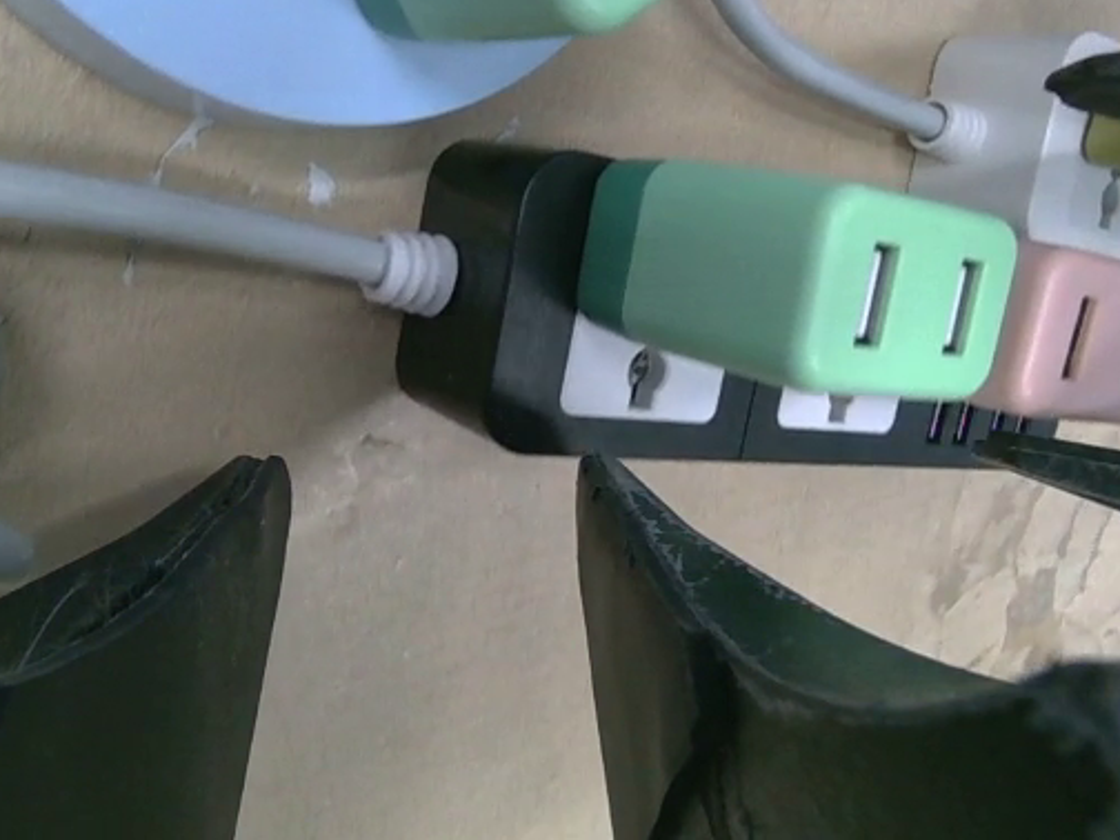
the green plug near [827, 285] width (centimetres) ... 2.4
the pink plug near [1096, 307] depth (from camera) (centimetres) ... 14.1
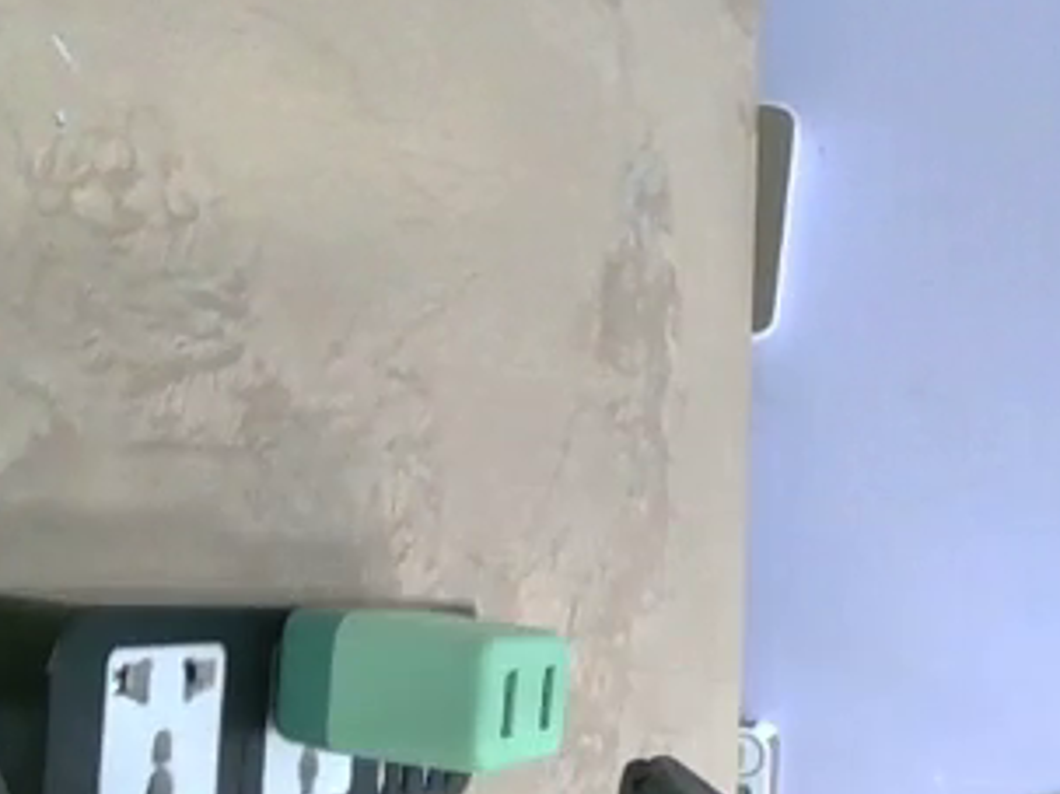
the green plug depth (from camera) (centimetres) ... 27.7
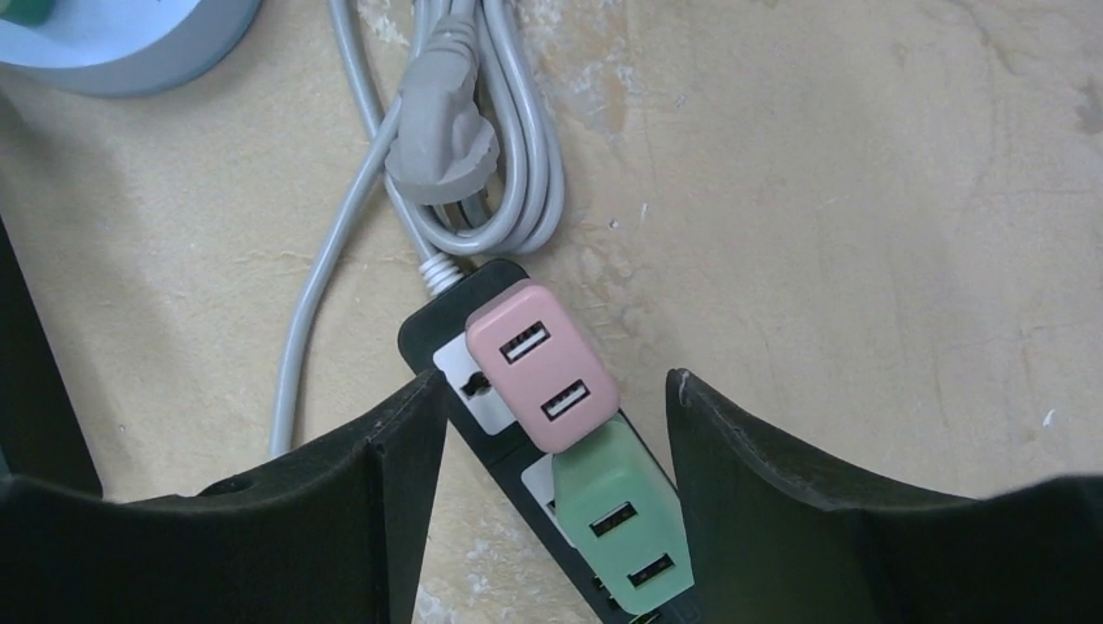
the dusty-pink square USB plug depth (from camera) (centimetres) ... 14.1
